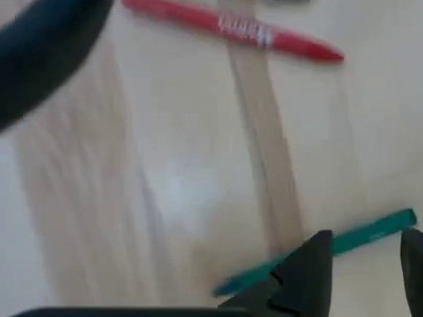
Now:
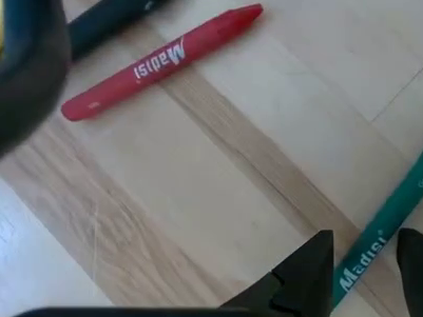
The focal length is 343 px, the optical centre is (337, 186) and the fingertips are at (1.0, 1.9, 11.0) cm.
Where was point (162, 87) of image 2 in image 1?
[228, 46]
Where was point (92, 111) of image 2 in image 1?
[150, 10]
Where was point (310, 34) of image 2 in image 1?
[362, 97]
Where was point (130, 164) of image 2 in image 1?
[149, 74]
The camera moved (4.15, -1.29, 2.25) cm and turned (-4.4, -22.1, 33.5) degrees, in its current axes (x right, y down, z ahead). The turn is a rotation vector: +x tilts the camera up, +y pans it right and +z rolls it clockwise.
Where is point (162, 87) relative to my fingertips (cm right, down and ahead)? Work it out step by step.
In image 1: (228, 46)
Lens distortion: small
Without the rotation = (228, 46) rotated by (4.4, 22.1, -33.5) degrees = (293, 72)
Shift in x = 293 - 162 = 131 px
Pixels from centre = 293 - 337 = -44 px
Depth = (focal length * move right - pixels from centre * move ahead) / shift = (343 * 4.15 - (-44) * 2.25) / 131 = (1423.45 - (-99)) / 131 = 1522.45 / 131 = 11.6 cm
Right of the camera = (x - centre x) * depth / focal length = (162 - 337) * 11.6 / 343 = -5.9 cm
Down from the camera = (y - centre y) * depth / focal length = (87 - 186) * 11.6 / 343 = -3.3 cm
Offset = (right, down, depth) - fingertips = (-5.9, -3.3, 11.6) - (1.0, 1.9, 11.0) = (-6.9, -5.2, 0.6) cm
Would the fingertips close on that exact spot? no
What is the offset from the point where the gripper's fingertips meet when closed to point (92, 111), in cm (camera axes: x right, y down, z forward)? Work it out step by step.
In image 1: (150, 10)
Lens distortion: small
Without the rotation = (150, 10) rotated by (4.4, 22.1, -33.5) degrees = (228, 90)
Shift in x = 228 - 92 = 136 px
Pixels from centre = 228 - 337 = -109 px
Depth = (focal length * move right - pixels from centre * move ahead) / shift = (343 * 4.15 - (-109) * 2.25) / 136 = (1423.45 - (-245.25)) / 136 = 1668.7 / 136 = 12.3 cm
Right of the camera ≈ -9.0 cm
Down from the camera ≈ -2.7 cm
Offset = (right, down, depth) - fingertips = (-9.0, -2.7, 12.3) - (1.0, 1.9, 11.0) = (-10.0, -4.6, 1.3) cm
Would the fingertips close on that exact spot? no
